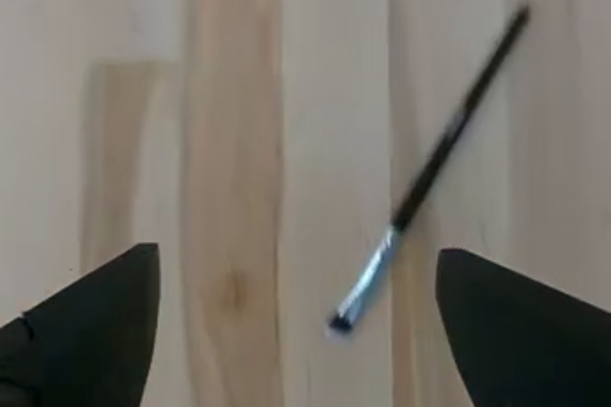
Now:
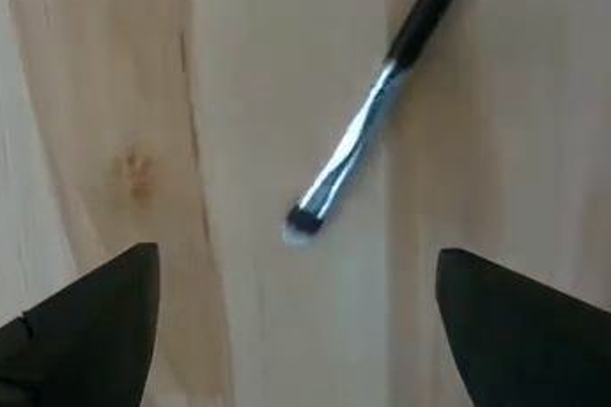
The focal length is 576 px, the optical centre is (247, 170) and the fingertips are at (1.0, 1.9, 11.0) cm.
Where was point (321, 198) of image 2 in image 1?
[352, 308]
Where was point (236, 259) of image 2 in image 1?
[294, 351]
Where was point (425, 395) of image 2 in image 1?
out of view
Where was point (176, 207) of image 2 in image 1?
[259, 315]
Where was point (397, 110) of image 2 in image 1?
[396, 258]
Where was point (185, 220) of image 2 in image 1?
[264, 324]
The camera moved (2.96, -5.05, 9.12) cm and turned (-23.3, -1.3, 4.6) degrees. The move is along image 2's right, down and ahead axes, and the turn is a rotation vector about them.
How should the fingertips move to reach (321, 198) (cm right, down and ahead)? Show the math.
In image 1: (352, 308)
Lens distortion: small
Without the rotation = (352, 308) rotated by (23.3, 1.3, -4.6) degrees = (366, 61)
Disparity in y = 61 - 198 = -137 px
Pixels from centre = 61 - 170 = -109 px
Depth = (focal length * move down - pixels from centre * move ahead) / disparity = (576 * (-5.05) - (-109) * 9.12) / (-137) = (-2908.8 - (-994.08)) / (-137) = -1914.72 / (-137) = 14.0 cm
Right of the camera = (x - centre x) * depth / focal length = (321 - 247) * 14.0 / 576 = 1.8 cm
Down from the camera = (y - centre y) * depth / focal length = (198 - 170) * 14.0 / 576 = 0.7 cm
Offset = (right, down, depth) - fingertips = (1.8, 0.7, 14.0) - (1.0, 1.9, 11.0) = (0.8, -1.2, 3.0) cm
Between the fingers? no
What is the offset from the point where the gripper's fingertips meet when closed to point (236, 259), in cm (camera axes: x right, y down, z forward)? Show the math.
In image 1: (294, 351)
Lens distortion: small
Without the rotation = (294, 351) rotated by (23.3, 1.3, -4.6) degrees = (310, 107)
Disparity in y = 107 - 259 = -152 px
Pixels from centre = 107 - 170 = -63 px
Depth = (focal length * move down - pixels from centre * move ahead) / disparity = (576 * (-5.05) - (-63) * 9.12) / (-152) = (-2908.8 - (-574.56)) / (-152) = -2334.24 / (-152) = 15.4 cm
Right of the camera = (x - centre x) * depth / focal length = (236 - 247) * 15.4 / 576 = -0.3 cm
Down from the camera = (y - centre y) * depth / focal length = (259 - 170) * 15.4 / 576 = 2.4 cm
Offset = (right, down, depth) - fingertips = (-0.3, 2.4, 15.4) - (1.0, 1.9, 11.0) = (-1.3, 0.5, 4.4) cm
Between the fingers? no
